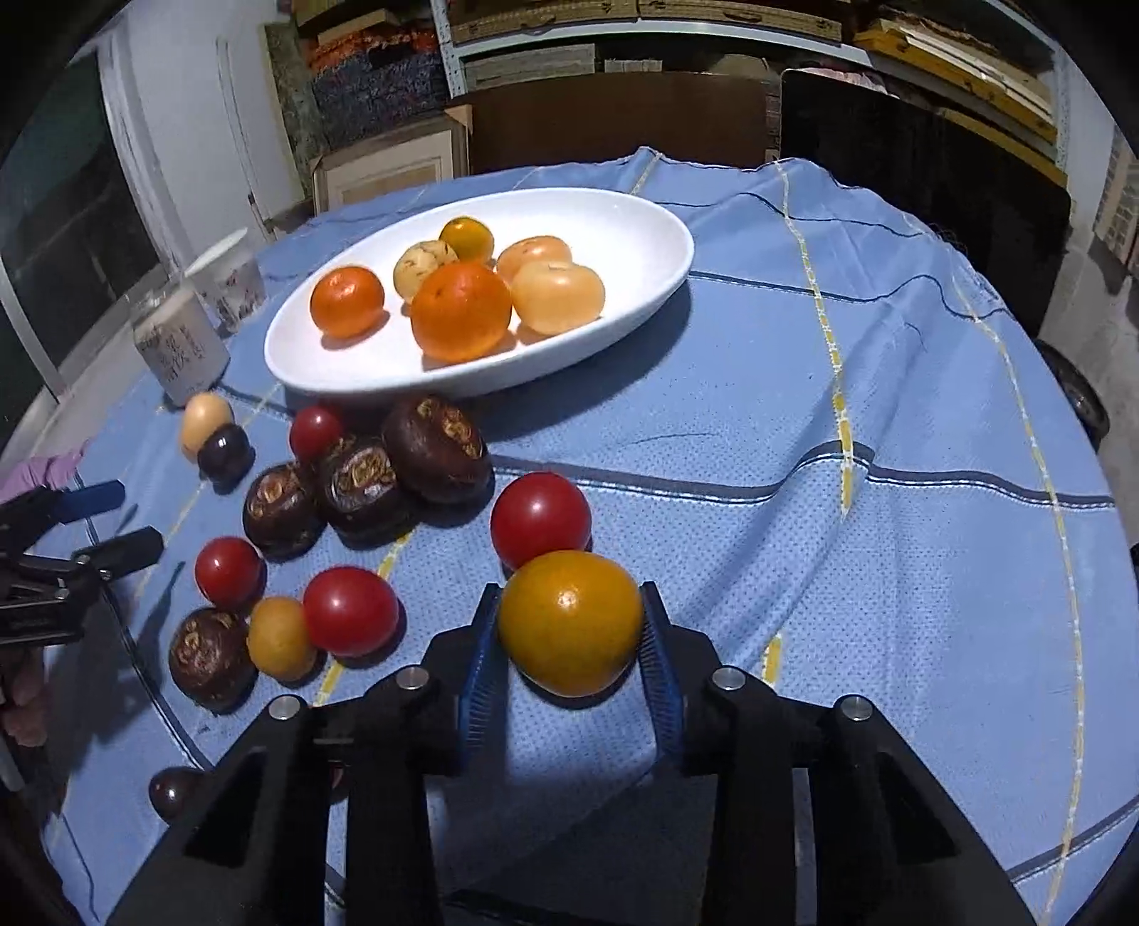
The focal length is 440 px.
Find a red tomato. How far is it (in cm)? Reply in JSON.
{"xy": [539, 512], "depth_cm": 12.2}
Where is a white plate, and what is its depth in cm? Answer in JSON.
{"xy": [634, 242], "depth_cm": 24.8}
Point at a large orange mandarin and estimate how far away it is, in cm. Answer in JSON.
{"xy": [460, 310], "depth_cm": 16.7}
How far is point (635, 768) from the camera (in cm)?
9.6
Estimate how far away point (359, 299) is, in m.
0.21
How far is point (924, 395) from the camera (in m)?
0.16
